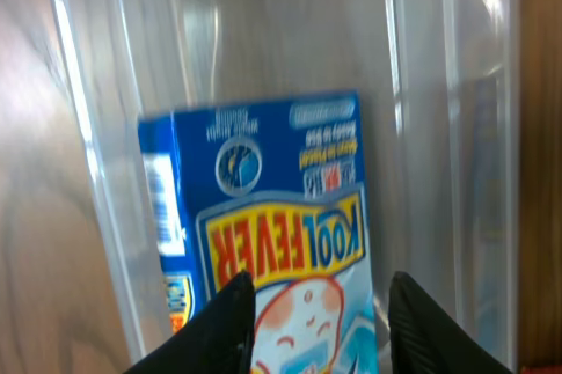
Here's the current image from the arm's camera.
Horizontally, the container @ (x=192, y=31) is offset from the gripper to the left.
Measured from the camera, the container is 19.9 cm away.
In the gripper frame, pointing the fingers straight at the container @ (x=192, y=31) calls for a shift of 7.0 cm to the left and 5.2 cm up.
